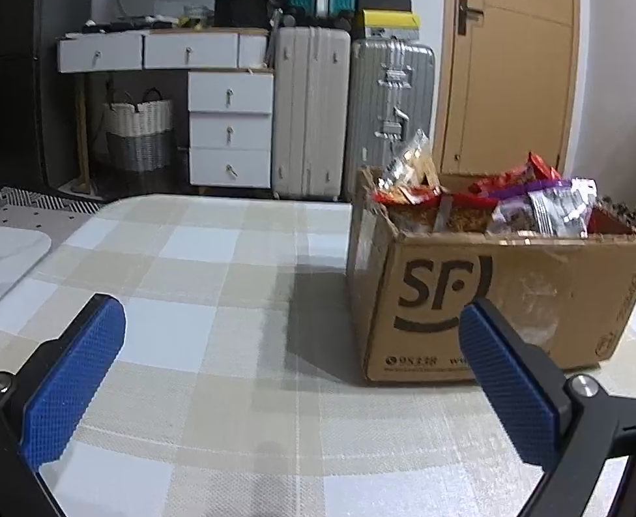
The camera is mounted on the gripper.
Q: Estimate the camera's range to the surface at (208,324). (in feet) A rough figure will do.
A: About 1 foot.
Q: Which lies at a shorter distance from the camera: the surface at (470,466) or the surface at (494,141)?
A: The surface at (470,466).
Q: How far is the surface at (494,141) away from the surface at (64,163) in feet? A rough figure will do.
A: About 8 feet.
Q: Report the depth value at the surface at (64,163). (in feet) A rough figure will do.
A: About 5 feet.
Q: The surface at (444,143) or the surface at (169,30), farther from camera?
A: The surface at (444,143).
Q: Roughly how far is the surface at (444,143) from the surface at (470,466) in the actual scene in feet? A rough figure will do.
A: About 8 feet.
Q: The surface at (116,40): less than 6 feet from camera? Yes or no?
A: Yes.
